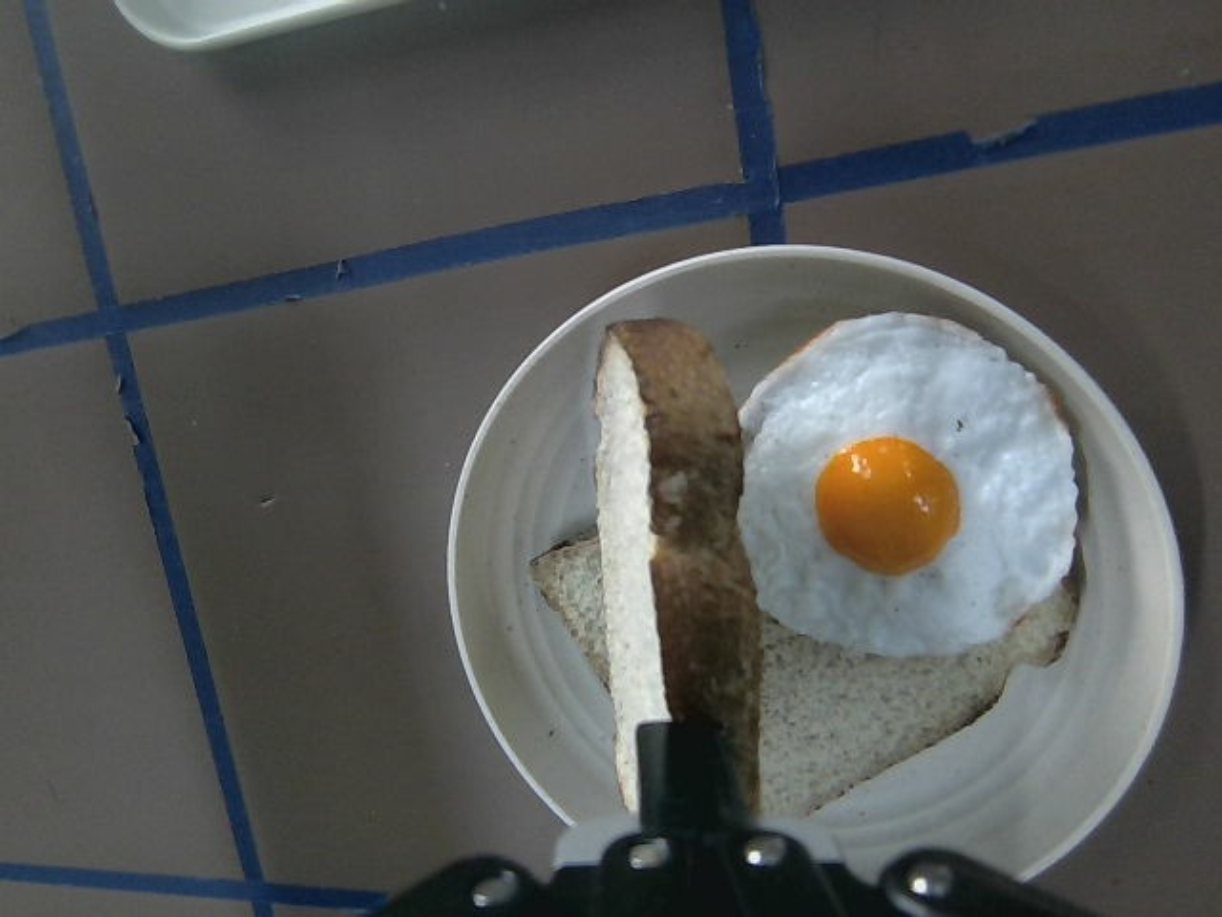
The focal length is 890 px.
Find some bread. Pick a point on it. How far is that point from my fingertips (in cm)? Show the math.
Where the fingertips would meet: at (681, 781), depth ≈ 16.0 cm
Bread: at (680, 612), depth ≈ 15.7 cm
Forward = object depth − fingertip depth = 15.7 − 16.0 = -0.3 cm
Right of the fingertips ≈ 0.0 cm
Down from the fingertips ≈ -3.1 cm
Distance = √(forward² + right² + down²) = √((-0.3)² + 0.0² + (-3.1)²) = 3.1 cm
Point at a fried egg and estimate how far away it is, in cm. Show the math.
Location: (909, 505)
Edge pixels: (907, 314), (907, 654)
Apparent size = 654 − 314 = 340 px
Actual size ≈ 8.5 cm
Distance = focal length × actual size ÷ apparent size = 890 × 8.5 ÷ 340 = 22.2 cm
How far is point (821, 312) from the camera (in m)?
0.24
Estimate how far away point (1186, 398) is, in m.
0.23
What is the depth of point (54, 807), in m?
0.38
